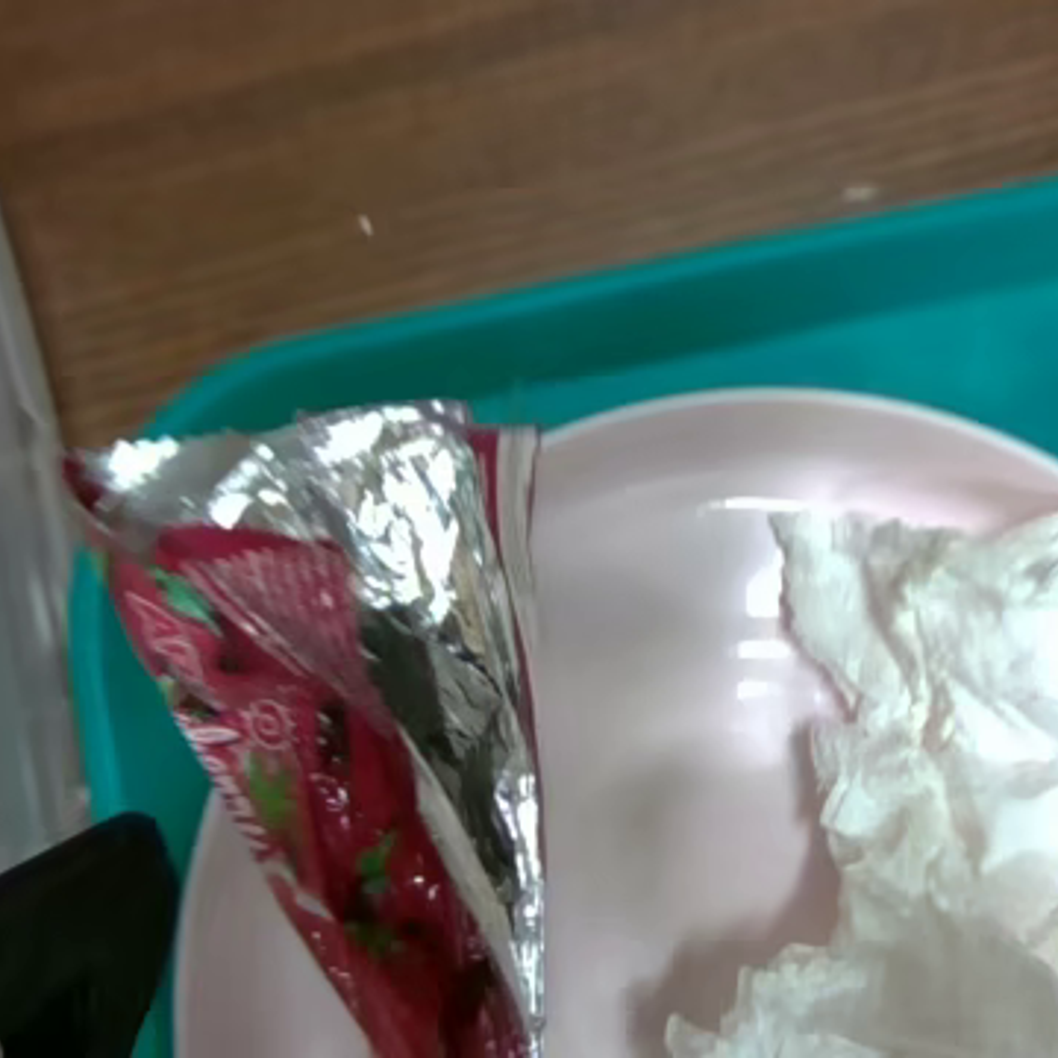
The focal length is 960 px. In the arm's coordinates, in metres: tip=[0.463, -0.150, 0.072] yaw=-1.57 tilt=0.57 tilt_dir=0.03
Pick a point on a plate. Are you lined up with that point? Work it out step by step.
Plate: at (680, 706)
Where the gripper would land: (628, 778)
Gap right in the image ~ 0.008 m
Gap up in the image ~ 0.012 m
Image right, in the arm's axes = (cos(yaw), sin(yaw)) = (cos(-1.57), sin(-1.57)) = (0.001, -1.000)
Image up, in the arm's axes = (-sin(yaw), cos(yaw)) = (1.000, 0.001)
Move = gap right * image right + gap up * image up = 0.008 * (0.001, -1.000) + 0.012 * (1.000, 0.001) = (0.012, -0.008) m
New position = tip + move = (0.463, -0.150) + (0.012, -0.008) = (0.475, -0.158) m
Distance to move = sqrt(0.012**2 + (-0.008)**2) = 0.014 m
Lined up (within 0.02 m)? 0.014 < 0.02, so yes
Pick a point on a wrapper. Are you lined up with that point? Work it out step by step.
Wrapper: at (315, 542)
Where the gripper would land: (628, 778)
Gap right in the image ~ -0.040 m
Gap up in the image ~ 0.035 m
Image right, in the arm's axes = (cos(yaw), sin(yaw)) = (cos(-1.57), sin(-1.57)) = (0.001, -1.000)
Image up, in the arm's axes = (-sin(yaw), cos(yaw)) = (1.000, 0.001)
Move = gap right * image right + gap up * image up = -0.040 * (0.001, -1.000) + 0.035 * (1.000, 0.001) = (0.035, 0.040) m
New position = tip + move = (0.463, -0.150) + (0.035, 0.040) = (0.498, -0.110) m
Distance to move = sqrt(0.035**2 + 0.040**2) = 0.053 m
Lined up (within 0.02 m)? 0.053 >= 0.02, so no
